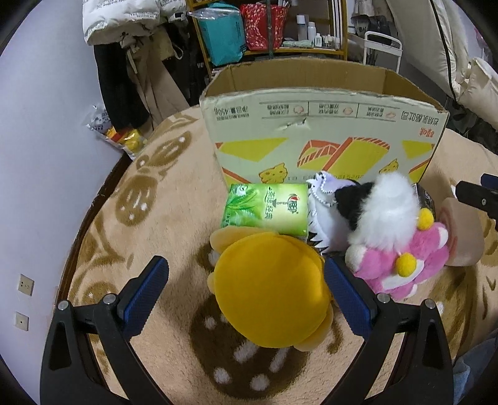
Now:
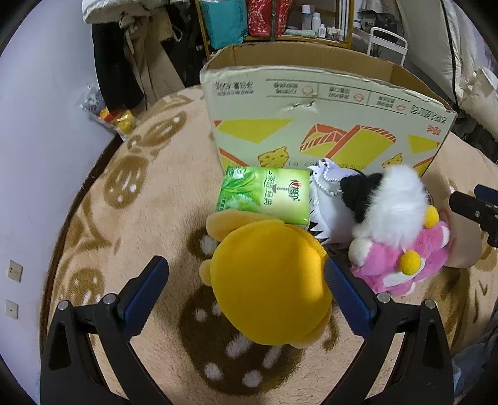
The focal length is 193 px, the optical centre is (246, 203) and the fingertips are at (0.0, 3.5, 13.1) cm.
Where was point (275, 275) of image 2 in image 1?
[273, 282]
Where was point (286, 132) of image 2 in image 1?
[282, 150]
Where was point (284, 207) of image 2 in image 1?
[284, 220]
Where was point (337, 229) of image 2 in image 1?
[335, 237]
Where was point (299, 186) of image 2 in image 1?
[298, 199]
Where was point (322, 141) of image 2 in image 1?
[318, 155]
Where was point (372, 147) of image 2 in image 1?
[367, 156]
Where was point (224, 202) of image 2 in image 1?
[229, 218]
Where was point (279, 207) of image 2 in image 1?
[279, 220]
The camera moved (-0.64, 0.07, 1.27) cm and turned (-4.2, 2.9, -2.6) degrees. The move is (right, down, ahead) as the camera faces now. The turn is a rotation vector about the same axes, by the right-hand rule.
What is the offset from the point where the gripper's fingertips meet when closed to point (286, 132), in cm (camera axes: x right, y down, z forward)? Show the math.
In image 1: (282, 150)
Lens distortion: small
Without the rotation = (282, 150) rotated by (4.2, -2.9, 2.6) degrees = (275, 136)
Shift in x = 275 - 286 = -11 px
Pixels from centre = 275 - 246 = 29 px
Depth = (focal length * move right - pixels from centre * move ahead) / shift = (193 * (-0.64) - 29 * 1.27) / (-11) = (-123.52 - 36.83) / (-11) = -160.35 / (-11) = 14.6 cm
Right of the camera ≈ 3.2 cm
Down from the camera ≈ -5.7 cm
Offset = (right, down, depth) - fingertips = (3.2, -5.7, 14.6) - (0.0, 3.5, 13.1) = (3.2, -9.2, 1.5) cm
Between the fingers? no
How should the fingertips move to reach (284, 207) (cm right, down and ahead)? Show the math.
In image 1: (284, 220)
Lens distortion: small
Without the rotation = (284, 220) rotated by (4.2, -2.9, 2.6) degrees = (273, 207)
Shift in x = 273 - 284 = -11 px
Pixels from centre = 273 - 246 = 27 px
Depth = (focal length * move right - pixels from centre * move ahead) / shift = (193 * (-0.64) - 27 * 1.27) / (-11) = (-123.52 - 34.29) / (-11) = -157.81 / (-11) = 14.3 cm
Right of the camera = (x - centre x) * depth / focal length = (284 - 246) * 14.3 / 193 = 2.8 cm
Down from the camera = (y - centre y) * depth / focal length = (207 - 203) * 14.3 / 193 = 0.3 cm
Offset = (right, down, depth) - fingertips = (2.8, 0.3, 14.3) - (0.0, 3.5, 13.1) = (2.8, -3.2, 1.2) cm
Between the fingers? no
